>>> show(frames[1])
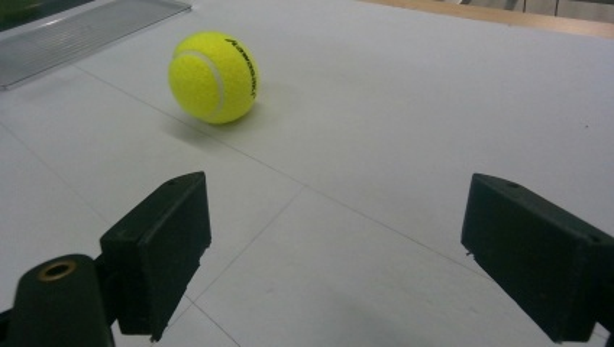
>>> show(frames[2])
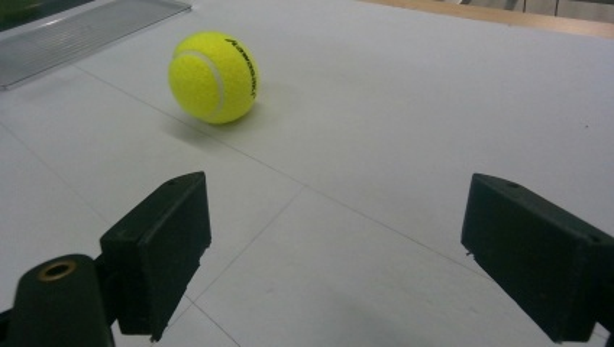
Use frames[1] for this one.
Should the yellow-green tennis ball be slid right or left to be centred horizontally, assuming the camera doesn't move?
right
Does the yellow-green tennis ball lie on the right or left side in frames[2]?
left
